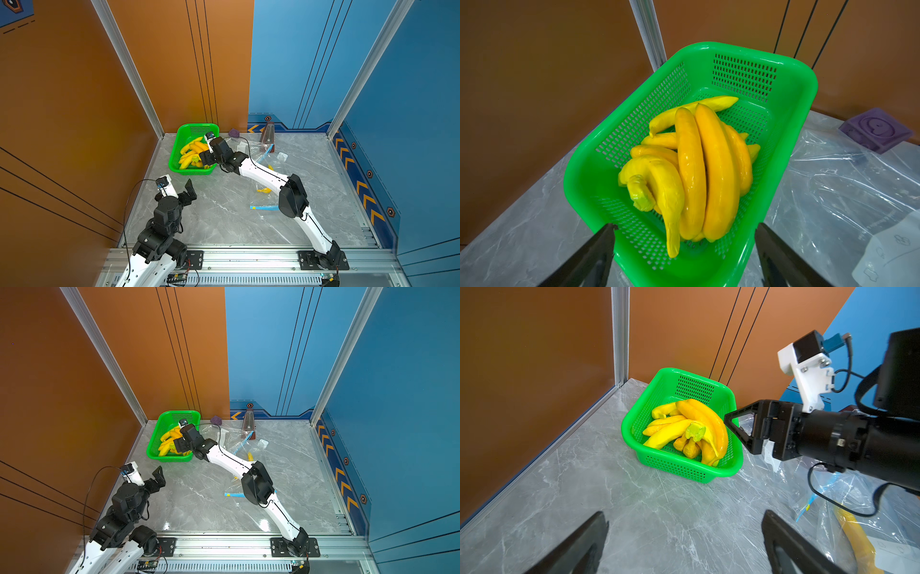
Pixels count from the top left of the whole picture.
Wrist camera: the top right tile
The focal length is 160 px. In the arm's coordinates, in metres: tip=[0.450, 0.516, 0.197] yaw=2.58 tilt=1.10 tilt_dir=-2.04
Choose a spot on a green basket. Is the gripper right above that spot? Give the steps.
Green basket: at (803, 99)
Where the gripper would land: (705, 250)
Error right in the picture ~ 0.159 m
Error up in the picture ~ 0.170 m
Picture right, in the arm's axes = (cos(yaw), sin(yaw)) = (cos(2.58), sin(2.58)) = (-0.846, 0.533)
Picture up, in the arm's axes = (-sin(yaw), cos(yaw)) = (-0.533, -0.846)
Move = error right * picture right + error up * picture up = 0.159 * (-0.846, 0.533) + 0.170 * (-0.533, -0.846) = (-0.225, -0.059) m
New position = tip + move = (0.450, 0.516) + (-0.225, -0.059) = (0.225, 0.457) m
Length of the move = sqrt((-0.225)**2 + (-0.059)**2) = 0.233 m
Lined up (within 0.02 m)? 0.233 >= 0.02, so no
